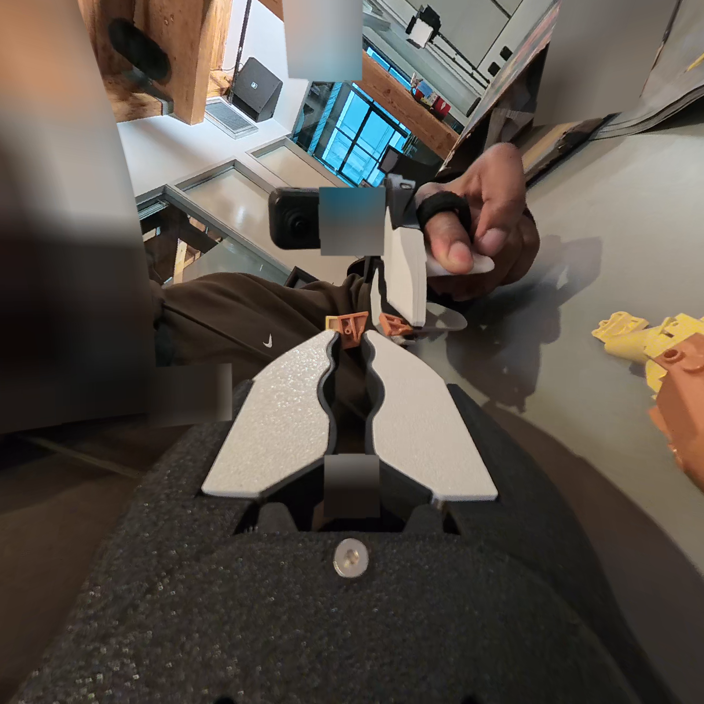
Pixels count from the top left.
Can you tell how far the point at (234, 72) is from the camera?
The camera is 130.1 inches from the point at (234, 72).
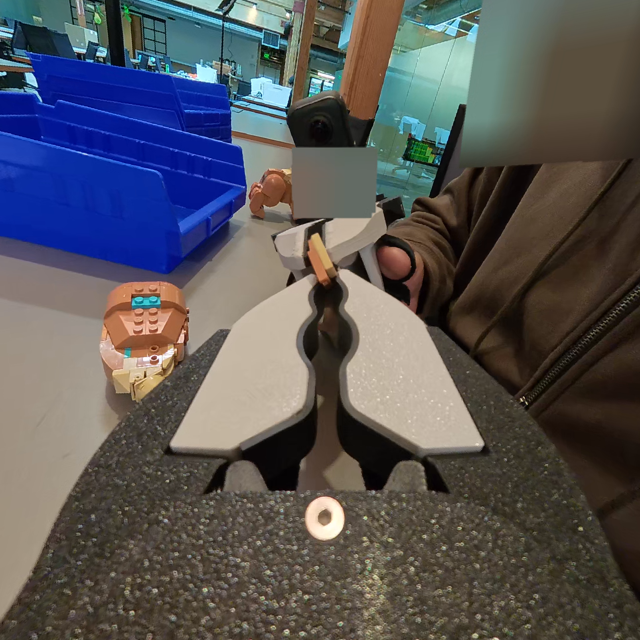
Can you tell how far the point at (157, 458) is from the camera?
The camera is 2.6 inches from the point at (157, 458).
